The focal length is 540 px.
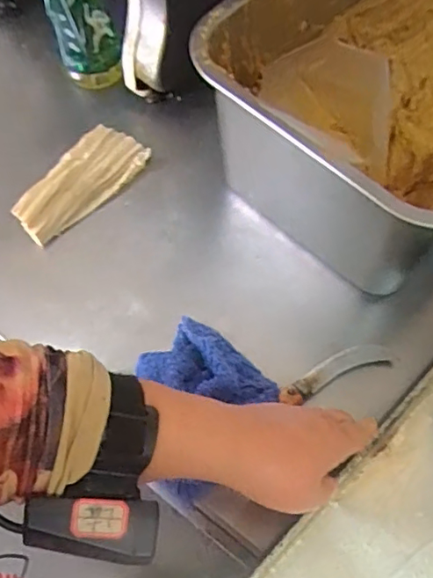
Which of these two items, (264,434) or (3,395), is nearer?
(3,395)

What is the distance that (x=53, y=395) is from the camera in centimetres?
27.9

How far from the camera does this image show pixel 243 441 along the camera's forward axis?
0.32 metres

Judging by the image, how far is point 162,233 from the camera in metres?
0.55

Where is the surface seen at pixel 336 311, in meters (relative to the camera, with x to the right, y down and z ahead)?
(0.117, 0.025, 0.520)

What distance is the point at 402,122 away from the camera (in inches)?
22.79

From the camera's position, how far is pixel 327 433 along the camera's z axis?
346mm

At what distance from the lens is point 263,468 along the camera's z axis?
32.0 cm

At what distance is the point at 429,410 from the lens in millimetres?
433

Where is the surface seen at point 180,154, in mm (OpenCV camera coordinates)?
(-35, -133, 607)

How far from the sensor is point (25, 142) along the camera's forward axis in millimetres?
677

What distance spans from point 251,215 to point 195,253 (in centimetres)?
7.0

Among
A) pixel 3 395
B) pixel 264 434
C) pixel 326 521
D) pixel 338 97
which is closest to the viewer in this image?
pixel 3 395

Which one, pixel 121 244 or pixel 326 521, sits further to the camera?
pixel 121 244

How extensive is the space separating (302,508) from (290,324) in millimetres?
213

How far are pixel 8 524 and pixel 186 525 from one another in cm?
88.8

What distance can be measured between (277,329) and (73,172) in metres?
0.25

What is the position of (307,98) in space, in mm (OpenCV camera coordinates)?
(73, -143, 454)

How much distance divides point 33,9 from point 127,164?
0.854 feet

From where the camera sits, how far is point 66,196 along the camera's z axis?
1.848 feet

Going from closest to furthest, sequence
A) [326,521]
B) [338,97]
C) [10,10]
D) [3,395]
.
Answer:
1. [3,395]
2. [326,521]
3. [338,97]
4. [10,10]

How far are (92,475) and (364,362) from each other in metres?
0.28

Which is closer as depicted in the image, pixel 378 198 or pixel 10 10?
pixel 378 198
